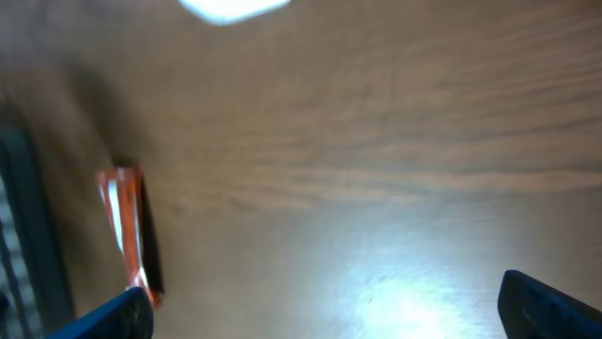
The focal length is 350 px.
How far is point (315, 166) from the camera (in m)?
0.320
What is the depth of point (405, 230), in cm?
30.0
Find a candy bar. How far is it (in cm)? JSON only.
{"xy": [129, 232], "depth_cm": 38.3}
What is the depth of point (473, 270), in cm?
28.5
